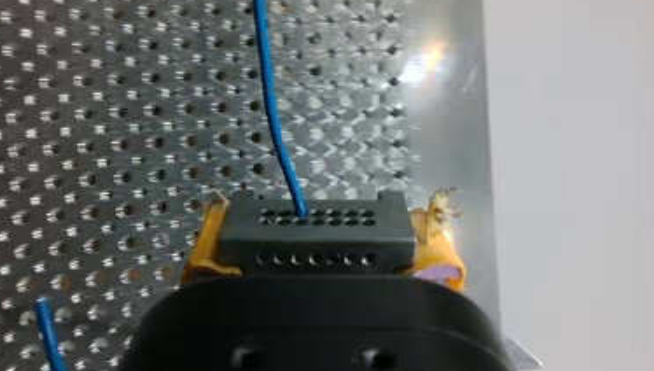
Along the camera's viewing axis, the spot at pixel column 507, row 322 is 35.5cm out.
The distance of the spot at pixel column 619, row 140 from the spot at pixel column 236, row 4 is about 26.9cm.
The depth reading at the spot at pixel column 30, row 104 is 31.2cm.
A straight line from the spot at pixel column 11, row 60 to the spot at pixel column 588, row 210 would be 37.8cm long.
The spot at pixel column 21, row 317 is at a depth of 30.8cm.
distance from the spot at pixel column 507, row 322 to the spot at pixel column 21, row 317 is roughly 30.7cm
